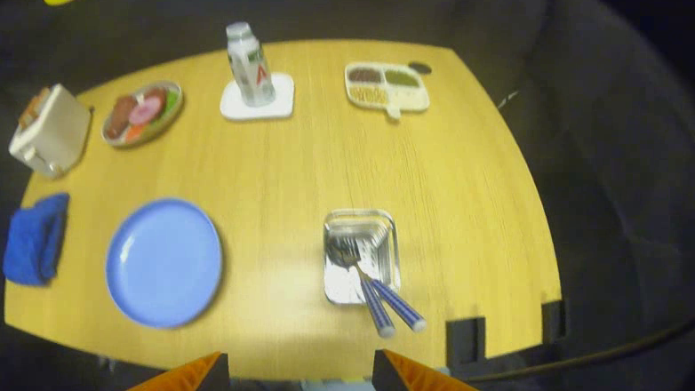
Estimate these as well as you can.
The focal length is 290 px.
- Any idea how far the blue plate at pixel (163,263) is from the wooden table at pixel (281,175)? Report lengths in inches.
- Roughly 9.5 inches.
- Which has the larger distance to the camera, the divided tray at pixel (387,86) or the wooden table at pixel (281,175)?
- The divided tray is deeper.
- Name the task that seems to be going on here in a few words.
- Arranging tableware and food items
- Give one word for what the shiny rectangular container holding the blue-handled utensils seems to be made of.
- Metal
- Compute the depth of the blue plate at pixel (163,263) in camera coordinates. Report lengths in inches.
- Looks like 14.2 inches.
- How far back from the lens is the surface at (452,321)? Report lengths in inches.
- It's 13.6 inches away.
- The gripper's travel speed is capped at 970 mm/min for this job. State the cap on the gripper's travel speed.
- The gripper's travel speed is capped at 970 mm/min.
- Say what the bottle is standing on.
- The bottle is standing on a flat white piece with rounded corners.
